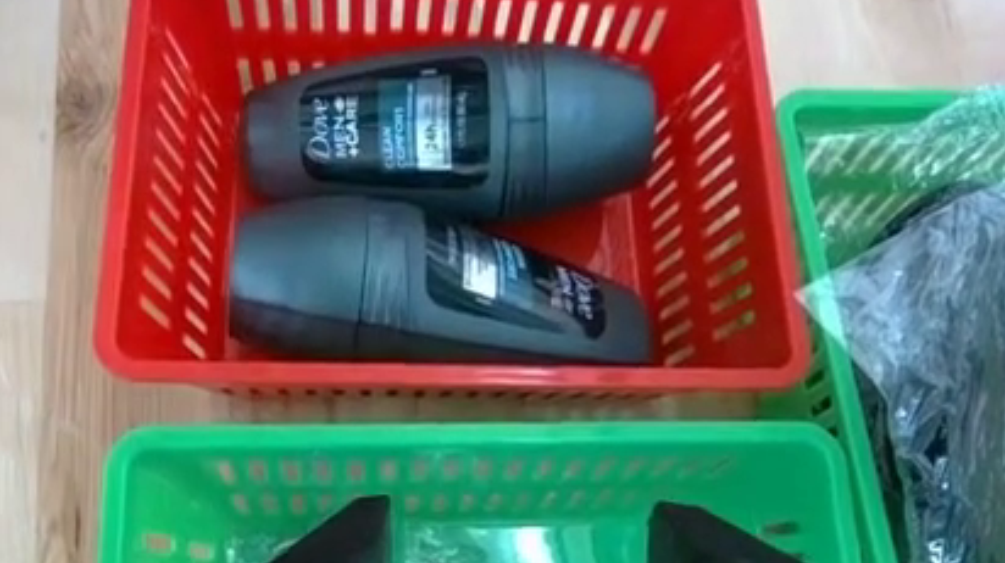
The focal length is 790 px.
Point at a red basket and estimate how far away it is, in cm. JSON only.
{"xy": [245, 13], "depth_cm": 20.5}
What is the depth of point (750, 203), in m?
0.192
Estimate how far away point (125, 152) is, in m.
0.169
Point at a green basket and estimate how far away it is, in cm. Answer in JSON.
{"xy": [213, 486], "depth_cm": 17.2}
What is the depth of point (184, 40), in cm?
19.9
